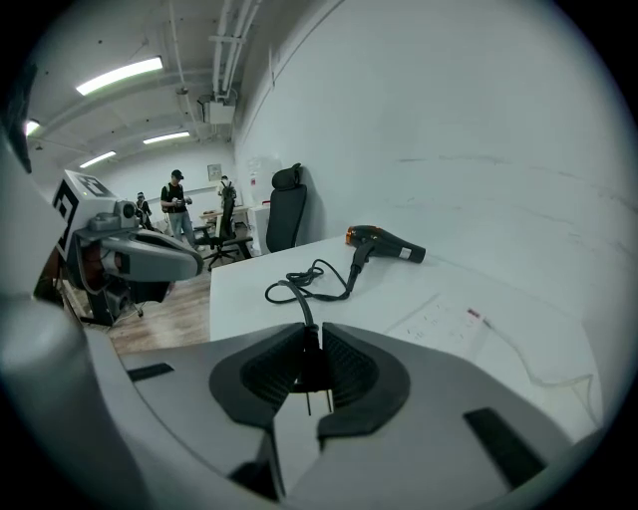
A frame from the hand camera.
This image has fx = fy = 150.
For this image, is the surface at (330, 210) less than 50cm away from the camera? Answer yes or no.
no

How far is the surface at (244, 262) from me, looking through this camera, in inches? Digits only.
18.1

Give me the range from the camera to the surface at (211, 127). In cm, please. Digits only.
283.1

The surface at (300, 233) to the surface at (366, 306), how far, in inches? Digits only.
39.7

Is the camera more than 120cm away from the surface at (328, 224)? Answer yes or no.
no

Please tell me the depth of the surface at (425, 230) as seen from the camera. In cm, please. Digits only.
42.9

